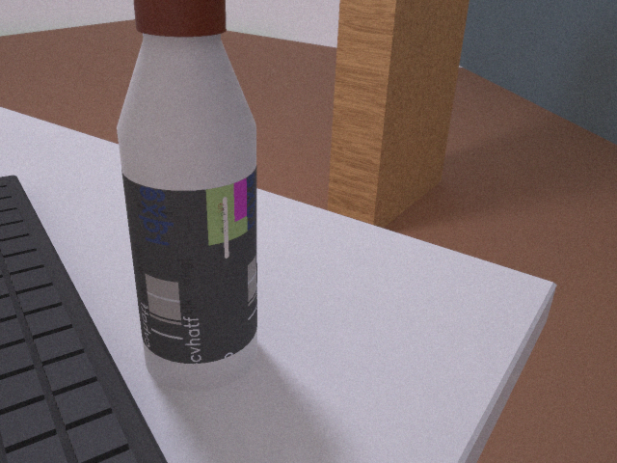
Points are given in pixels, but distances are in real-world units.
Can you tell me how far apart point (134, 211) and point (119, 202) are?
200 mm

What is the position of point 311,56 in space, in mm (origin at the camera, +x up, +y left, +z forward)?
(1350, -26, 4435)

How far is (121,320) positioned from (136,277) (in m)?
0.063

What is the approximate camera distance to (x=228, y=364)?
0.782 feet

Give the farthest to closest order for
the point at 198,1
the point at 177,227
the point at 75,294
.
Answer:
the point at 75,294 → the point at 177,227 → the point at 198,1

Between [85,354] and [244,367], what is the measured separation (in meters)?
0.065

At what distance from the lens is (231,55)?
4353 millimetres

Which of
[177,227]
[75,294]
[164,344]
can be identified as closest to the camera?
[177,227]

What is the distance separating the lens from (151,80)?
0.188 m

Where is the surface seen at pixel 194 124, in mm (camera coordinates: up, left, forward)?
(35, 38, 189)

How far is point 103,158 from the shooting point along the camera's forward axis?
1.530 ft

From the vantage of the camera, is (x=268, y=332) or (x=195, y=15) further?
(x=268, y=332)

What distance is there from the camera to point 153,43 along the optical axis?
187 mm

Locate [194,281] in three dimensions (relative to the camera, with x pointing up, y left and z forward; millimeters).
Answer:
(-18, 42, 214)

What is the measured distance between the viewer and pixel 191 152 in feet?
0.625

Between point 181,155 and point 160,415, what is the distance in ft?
0.346

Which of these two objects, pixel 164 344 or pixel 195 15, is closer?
pixel 195 15

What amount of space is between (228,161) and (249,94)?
3.296m

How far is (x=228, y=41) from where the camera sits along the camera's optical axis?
4.843 meters

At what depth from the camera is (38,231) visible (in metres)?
0.326

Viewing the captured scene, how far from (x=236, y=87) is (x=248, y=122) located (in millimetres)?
13

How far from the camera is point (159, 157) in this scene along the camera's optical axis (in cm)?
19.1
